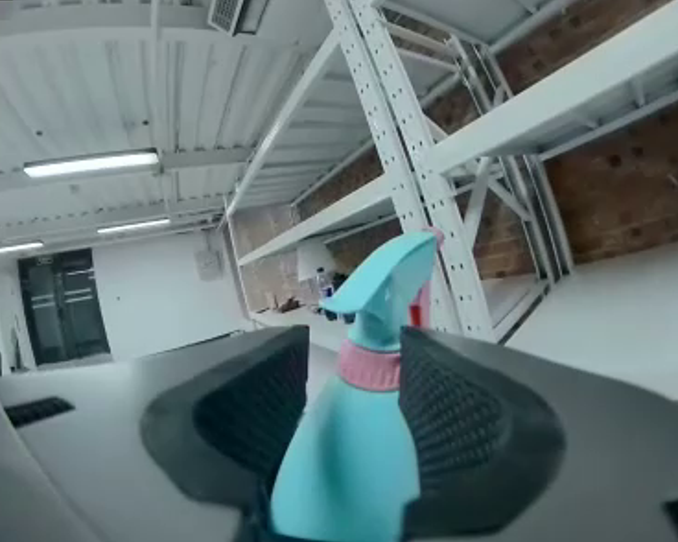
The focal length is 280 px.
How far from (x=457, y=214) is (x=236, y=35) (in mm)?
1584

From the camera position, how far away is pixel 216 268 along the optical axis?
249.77 inches

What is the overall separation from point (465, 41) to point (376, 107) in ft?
2.285

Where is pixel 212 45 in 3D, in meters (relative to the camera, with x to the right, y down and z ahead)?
(-0.920, -1.512, 1.426)

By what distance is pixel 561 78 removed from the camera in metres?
0.238

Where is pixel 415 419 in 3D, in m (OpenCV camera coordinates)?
(0.030, 0.062, 0.112)

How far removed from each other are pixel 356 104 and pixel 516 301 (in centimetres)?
91.5

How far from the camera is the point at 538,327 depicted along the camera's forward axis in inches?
22.40

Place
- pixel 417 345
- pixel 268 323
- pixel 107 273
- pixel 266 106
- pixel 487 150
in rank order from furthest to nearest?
pixel 107 273, pixel 266 106, pixel 268 323, pixel 487 150, pixel 417 345

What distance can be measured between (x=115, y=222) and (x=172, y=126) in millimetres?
2909

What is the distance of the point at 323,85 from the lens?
76.2 cm

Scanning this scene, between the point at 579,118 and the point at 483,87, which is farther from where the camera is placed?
the point at 483,87

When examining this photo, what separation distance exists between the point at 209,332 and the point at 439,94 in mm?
6548

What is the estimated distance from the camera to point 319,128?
1.101 metres

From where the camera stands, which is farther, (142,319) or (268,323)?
(142,319)

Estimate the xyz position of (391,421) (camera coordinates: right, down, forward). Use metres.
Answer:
(0.021, 0.062, 0.113)

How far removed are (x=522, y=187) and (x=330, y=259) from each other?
92.9 cm

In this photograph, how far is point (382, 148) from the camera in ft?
1.779

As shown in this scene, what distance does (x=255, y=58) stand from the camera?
5.500 feet

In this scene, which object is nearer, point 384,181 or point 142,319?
point 384,181

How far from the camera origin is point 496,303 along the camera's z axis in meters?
0.848

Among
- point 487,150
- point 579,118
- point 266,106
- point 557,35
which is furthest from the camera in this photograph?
point 266,106

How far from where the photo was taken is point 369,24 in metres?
0.458
